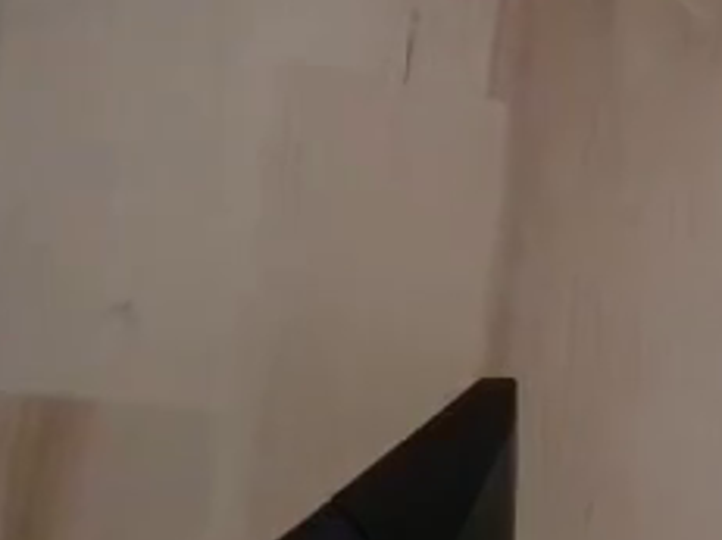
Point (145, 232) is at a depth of 7.5 inches.
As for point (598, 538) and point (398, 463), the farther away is point (598, 538).
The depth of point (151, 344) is 7.5 inches.
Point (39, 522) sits 7.3 inches from the camera.
